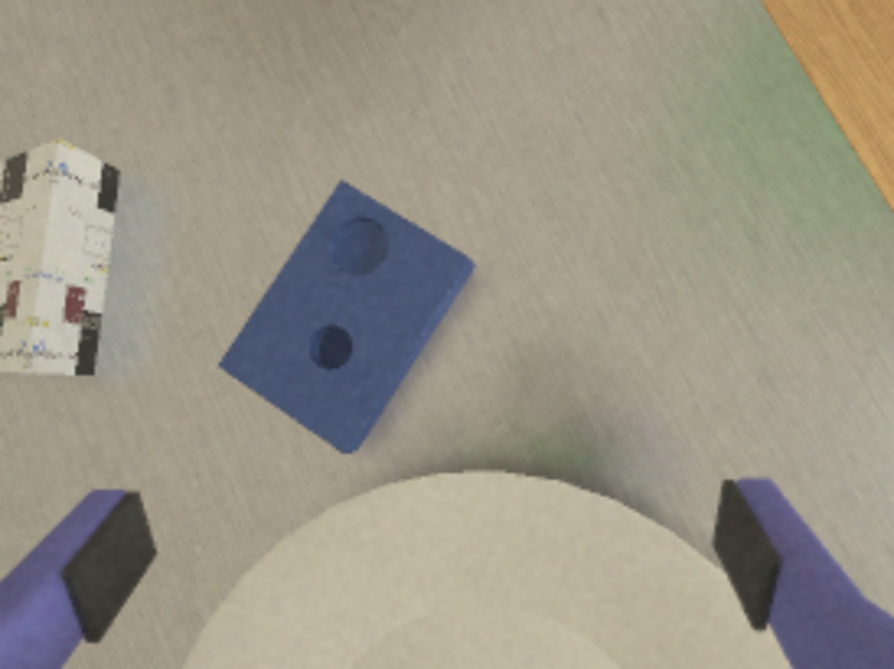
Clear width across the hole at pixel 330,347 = 1.7 cm
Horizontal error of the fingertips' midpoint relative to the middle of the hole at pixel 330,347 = 7.3 cm
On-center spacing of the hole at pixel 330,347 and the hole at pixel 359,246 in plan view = 4.0 cm
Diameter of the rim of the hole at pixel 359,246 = 2.3 cm
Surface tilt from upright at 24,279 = 65 deg
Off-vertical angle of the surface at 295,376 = 89 deg
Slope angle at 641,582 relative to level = 21 deg
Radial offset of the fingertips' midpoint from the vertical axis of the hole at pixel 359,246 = 9.4 cm
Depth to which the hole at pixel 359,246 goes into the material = 0.5 cm
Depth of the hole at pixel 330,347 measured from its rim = 1.0 cm
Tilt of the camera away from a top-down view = 12 deg
